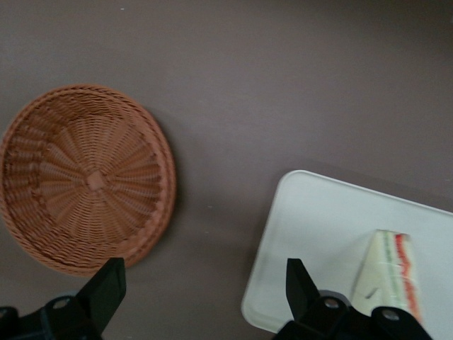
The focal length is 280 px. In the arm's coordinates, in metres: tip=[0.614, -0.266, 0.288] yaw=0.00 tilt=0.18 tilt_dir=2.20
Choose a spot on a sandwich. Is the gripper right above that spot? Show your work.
Sandwich: pixel (386, 273)
Where the gripper would land: (238, 201)
Offset right in the image ≈ 0.216 m
Offset up in the image ≈ -0.100 m
Image right, in the arm's axes = (cos(yaw), sin(yaw)) = (cos(0.00), sin(0.00)) = (1.000, 0.000)
Image up, in the arm's axes = (-sin(yaw), cos(yaw)) = (0.000, 1.000)
Move = offset right × image right + offset up × image up = 0.216 × (1.000, 0.000) + (-0.100) × (0.000, 1.000) = (0.216, -0.100) m
New position = tip + move = (0.614, -0.266) + (0.216, -0.100) = (0.830, -0.366) m
Length of the move = √(0.216² + (-0.100)²) = 0.238 m
Lined up (within 0.02 m)? 0.238 ≥ 0.02, so no
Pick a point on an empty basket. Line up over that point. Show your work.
Empty basket: pixel (85, 178)
Where the gripper would land: (238, 201)
Offset right in the image ≈ -0.256 m
Offset up in the image ≈ 0.039 m
Image right, in the arm's axes = (cos(yaw), sin(yaw)) = (cos(0.00), sin(0.00)) = (1.000, 0.000)
Image up, in the arm's axes = (-sin(yaw), cos(yaw)) = (0.000, 1.000)
Move = offset right × image right + offset up × image up = -0.256 × (1.000, 0.000) + 0.039 × (0.000, 1.000) = (-0.256, 0.039) m
New position = tip + move = (0.614, -0.266) + (-0.256, 0.039) = (0.358, -0.227) m
Length of the move = √((-0.256)² + 0.039²) = 0.259 m
Lined up before moving (within 0.02 m)? 0.259 ≥ 0.02, so no
